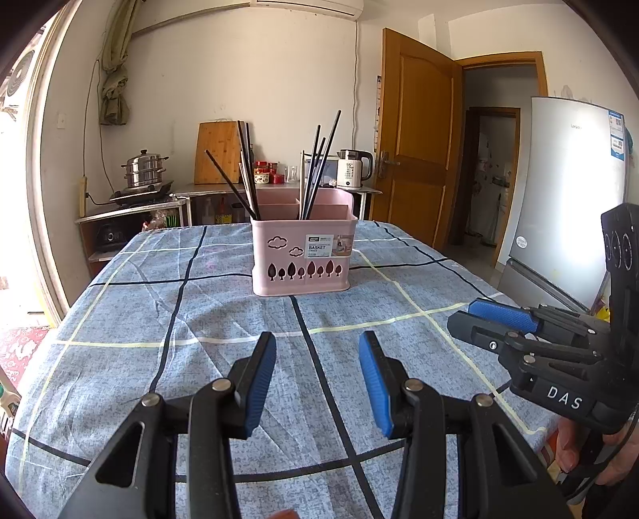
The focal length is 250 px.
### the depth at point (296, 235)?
0.32 m

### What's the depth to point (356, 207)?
1.54 m

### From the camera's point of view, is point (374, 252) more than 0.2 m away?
yes

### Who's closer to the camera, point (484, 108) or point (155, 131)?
point (155, 131)

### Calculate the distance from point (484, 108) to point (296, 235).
3.46 m

